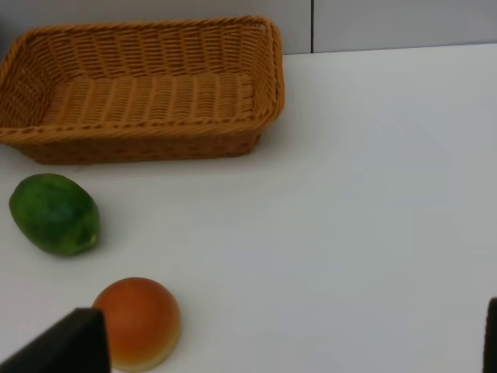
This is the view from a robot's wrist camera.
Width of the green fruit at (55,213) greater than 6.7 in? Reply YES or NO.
NO
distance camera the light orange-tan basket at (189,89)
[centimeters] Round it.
About 64 cm.
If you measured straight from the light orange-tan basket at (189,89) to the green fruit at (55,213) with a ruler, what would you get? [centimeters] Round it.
About 26 cm.
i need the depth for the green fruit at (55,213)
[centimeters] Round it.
Depth: 44 cm.
